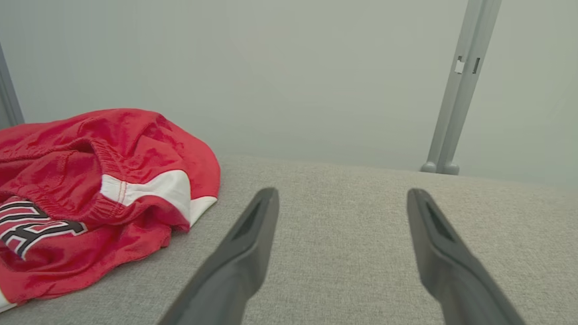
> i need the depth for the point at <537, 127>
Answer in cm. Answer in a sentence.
Looking through the camera, the point at <537, 127> is about 67.9 centimetres away.
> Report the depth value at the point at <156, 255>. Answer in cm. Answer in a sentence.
The point at <156, 255> is at a depth of 27.6 centimetres.
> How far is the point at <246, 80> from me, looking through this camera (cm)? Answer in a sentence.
The camera sees the point at <246, 80> at a depth of 67.3 centimetres.
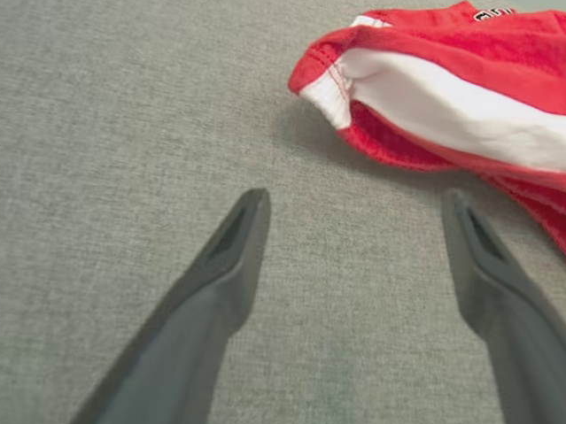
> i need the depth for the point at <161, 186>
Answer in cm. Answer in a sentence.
Looking through the camera, the point at <161, 186> is about 15.4 centimetres away.
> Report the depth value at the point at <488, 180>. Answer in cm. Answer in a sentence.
The point at <488, 180> is at a depth of 18.5 centimetres.
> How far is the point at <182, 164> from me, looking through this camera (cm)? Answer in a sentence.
The camera sees the point at <182, 164> at a depth of 16.1 centimetres.
